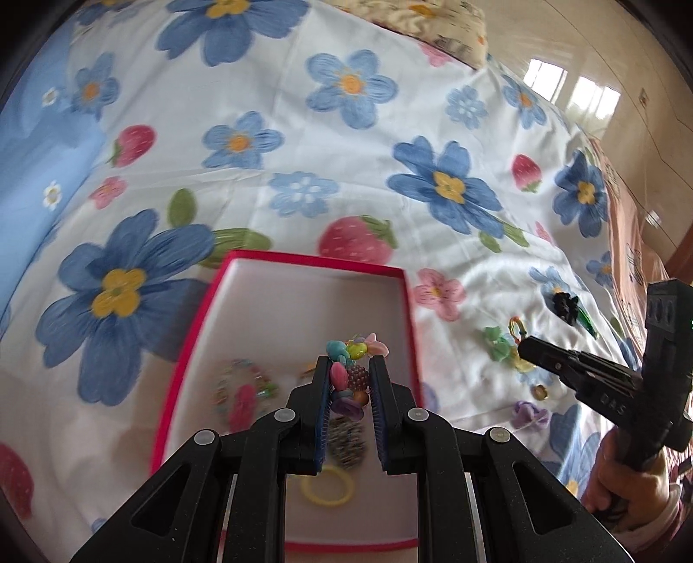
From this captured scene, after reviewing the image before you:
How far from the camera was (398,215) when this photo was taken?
418 millimetres

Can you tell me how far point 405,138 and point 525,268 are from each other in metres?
0.35

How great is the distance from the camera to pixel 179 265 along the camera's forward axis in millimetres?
278

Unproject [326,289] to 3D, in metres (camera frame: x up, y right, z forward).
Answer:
(0.008, -0.028, 0.308)

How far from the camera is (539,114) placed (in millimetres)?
463

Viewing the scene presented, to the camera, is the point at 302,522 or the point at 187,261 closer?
the point at 302,522

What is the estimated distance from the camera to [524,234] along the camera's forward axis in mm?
516

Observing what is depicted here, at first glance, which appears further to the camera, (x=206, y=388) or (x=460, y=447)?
(x=206, y=388)

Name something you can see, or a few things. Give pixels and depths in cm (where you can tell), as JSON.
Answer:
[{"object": "beaded bracelet", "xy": [243, 385]}, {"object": "colourful bead bracelet", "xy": [353, 374]}, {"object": "black scrunchie", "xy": [565, 305], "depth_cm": 36.2}, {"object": "yellow ring band", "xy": [327, 489]}]

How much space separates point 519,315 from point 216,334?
1.318 feet

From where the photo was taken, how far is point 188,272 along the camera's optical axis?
276 mm

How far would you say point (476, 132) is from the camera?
489 mm

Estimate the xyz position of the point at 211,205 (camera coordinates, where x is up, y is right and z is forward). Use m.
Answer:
(0.135, -0.208, 0.346)

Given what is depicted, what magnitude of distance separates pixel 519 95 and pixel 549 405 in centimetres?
70.4

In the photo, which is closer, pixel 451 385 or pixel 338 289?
pixel 451 385

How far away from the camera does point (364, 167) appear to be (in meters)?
0.47

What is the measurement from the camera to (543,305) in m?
0.36

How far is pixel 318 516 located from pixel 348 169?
0.50m
